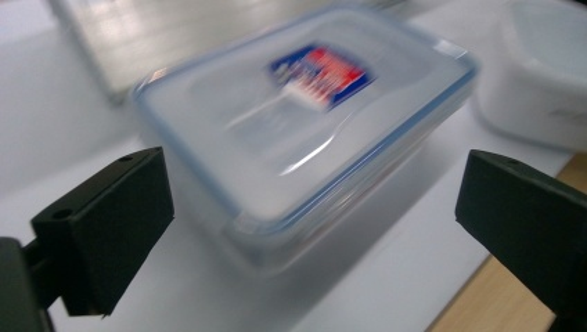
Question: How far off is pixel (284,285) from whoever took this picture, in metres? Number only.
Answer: 0.161

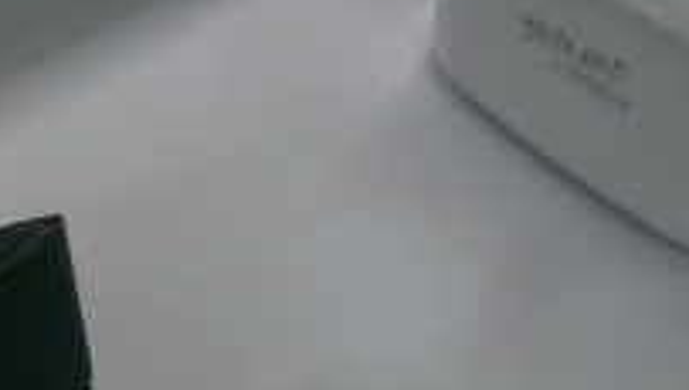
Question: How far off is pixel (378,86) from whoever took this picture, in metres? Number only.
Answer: 0.197

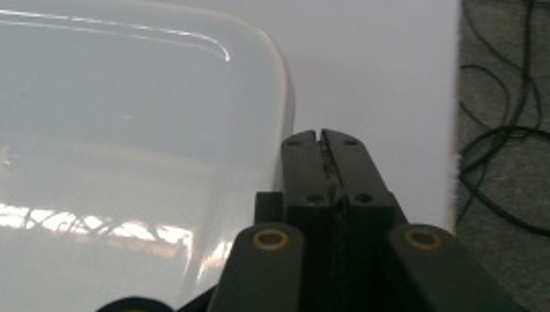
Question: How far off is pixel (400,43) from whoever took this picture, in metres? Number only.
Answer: 0.203

